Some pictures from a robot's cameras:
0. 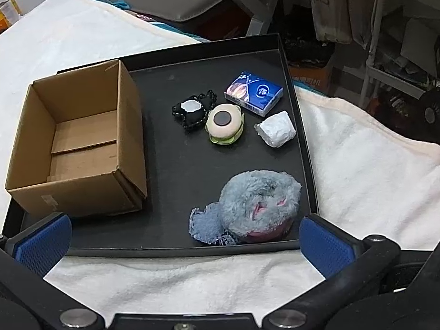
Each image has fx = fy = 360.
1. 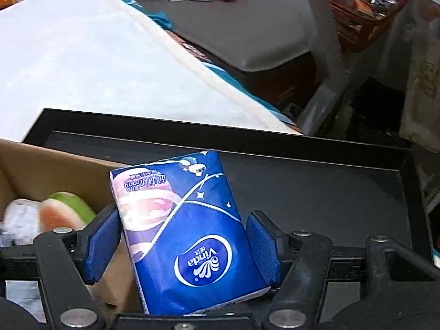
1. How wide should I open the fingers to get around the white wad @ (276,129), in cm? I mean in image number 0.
Around 4.5 cm
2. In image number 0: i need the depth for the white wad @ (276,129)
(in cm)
Around 44.9 cm
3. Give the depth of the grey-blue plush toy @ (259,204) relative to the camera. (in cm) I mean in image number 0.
Around 36.1 cm
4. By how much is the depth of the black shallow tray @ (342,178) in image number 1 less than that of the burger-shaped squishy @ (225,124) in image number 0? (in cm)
13.7 cm
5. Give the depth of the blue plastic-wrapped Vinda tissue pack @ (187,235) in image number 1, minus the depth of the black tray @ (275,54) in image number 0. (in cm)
-45.3 cm
